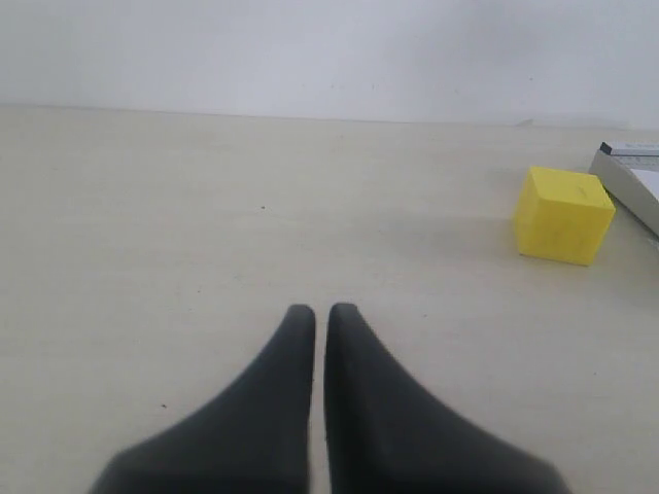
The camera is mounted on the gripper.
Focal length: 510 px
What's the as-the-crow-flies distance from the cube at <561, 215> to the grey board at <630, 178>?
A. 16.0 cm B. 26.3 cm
A. 16.0 cm

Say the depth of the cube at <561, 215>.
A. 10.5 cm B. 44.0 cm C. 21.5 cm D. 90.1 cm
B. 44.0 cm

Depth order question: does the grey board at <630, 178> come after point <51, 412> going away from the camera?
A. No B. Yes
B. Yes

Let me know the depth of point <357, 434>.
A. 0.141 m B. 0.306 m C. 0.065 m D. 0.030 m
C. 0.065 m

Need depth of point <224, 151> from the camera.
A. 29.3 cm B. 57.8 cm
B. 57.8 cm

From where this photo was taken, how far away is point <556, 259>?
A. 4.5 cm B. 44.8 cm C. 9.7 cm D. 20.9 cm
B. 44.8 cm

